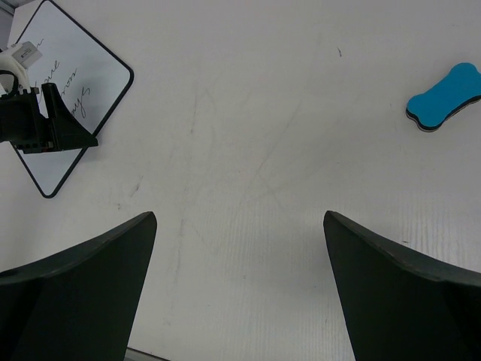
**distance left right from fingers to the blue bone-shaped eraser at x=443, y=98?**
8.3 inches right

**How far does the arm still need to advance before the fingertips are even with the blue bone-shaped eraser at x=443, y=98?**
around 7.1 inches

